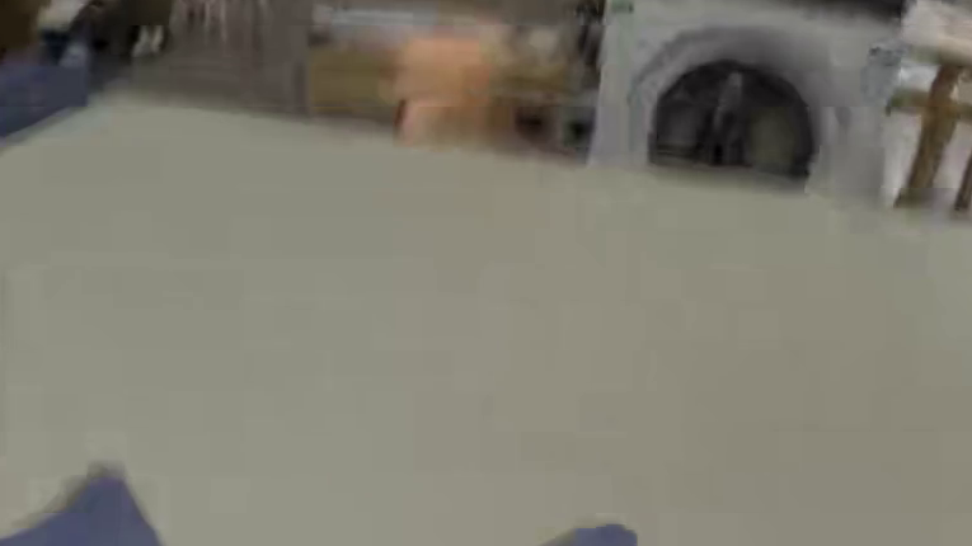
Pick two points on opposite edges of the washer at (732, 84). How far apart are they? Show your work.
Physical size ≈ 58.3 cm
Edges: (600, 66), (887, 107)
Size in pixels = √((887 - 600)² + (107 - 66)²) = 290 px
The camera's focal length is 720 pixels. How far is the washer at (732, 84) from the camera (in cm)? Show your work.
Depth = focal length · physical size / size in pixels = 720 · 58.3 / 290 = 144.7 cm
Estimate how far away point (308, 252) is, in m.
0.696
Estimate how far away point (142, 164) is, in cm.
84.5
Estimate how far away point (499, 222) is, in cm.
79.4
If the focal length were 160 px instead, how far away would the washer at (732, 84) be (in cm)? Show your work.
Depth = focal length · physical size / size in pixels = 160 · 58.3 / 290 = 32.2 cm
